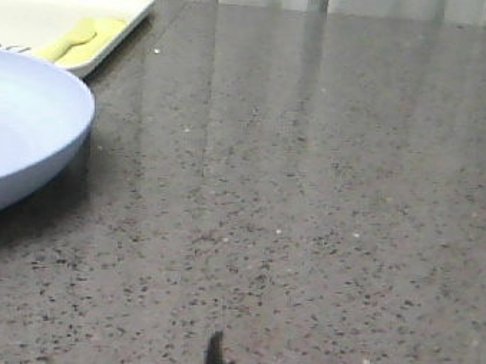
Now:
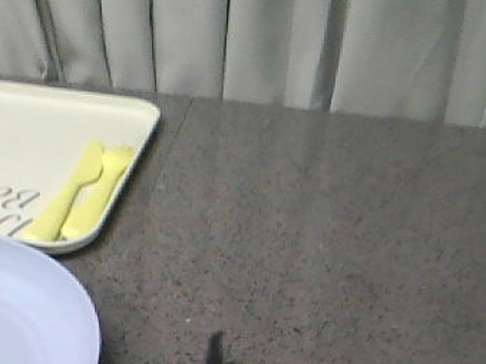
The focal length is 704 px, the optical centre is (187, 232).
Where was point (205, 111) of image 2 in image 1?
[199, 11]
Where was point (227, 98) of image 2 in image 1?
[222, 1]
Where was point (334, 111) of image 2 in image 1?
[332, 12]
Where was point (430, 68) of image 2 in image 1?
out of view
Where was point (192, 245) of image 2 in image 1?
[190, 85]
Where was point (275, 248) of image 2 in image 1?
[277, 88]
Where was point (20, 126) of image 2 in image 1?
[11, 9]
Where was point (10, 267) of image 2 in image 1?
out of view
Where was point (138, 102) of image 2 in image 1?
out of view
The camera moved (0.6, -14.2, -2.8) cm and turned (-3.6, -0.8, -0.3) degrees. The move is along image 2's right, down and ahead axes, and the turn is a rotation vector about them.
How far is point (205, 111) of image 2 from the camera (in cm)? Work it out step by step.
In image 1: (199, 11)
Lens distortion: small
Without the rotation = (199, 11) rotated by (3.6, 0.8, 0.3) degrees = (211, -39)
Shift in y = -39 - 111 = -150 px
Pixels from centre = -39 - 232 = -271 px
Depth = (focal length * move down - pixels from centre * move ahead) / shift = (704 * (-14.2) - (-271) * (-2.8)) / (-150) = (-9996.8 - 758.8) / (-150) = -10755.6 / (-150) = 71.7 cm
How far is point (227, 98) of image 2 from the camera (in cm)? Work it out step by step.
In image 1: (222, 1)
Lens distortion: small
Without the rotation = (222, 1) rotated by (3.6, 0.8, 0.3) degrees = (234, -49)
Shift in y = -49 - 98 = -147 px
Pixels from centre = -49 - 232 = -281 px
Depth = (focal length * move down - pixels from centre * move ahead) / shift = (704 * (-14.2) - (-281) * (-2.8)) / (-147) = (-9996.8 - 786.8) / (-147) = -10783.6 / (-147) = 73.4 cm
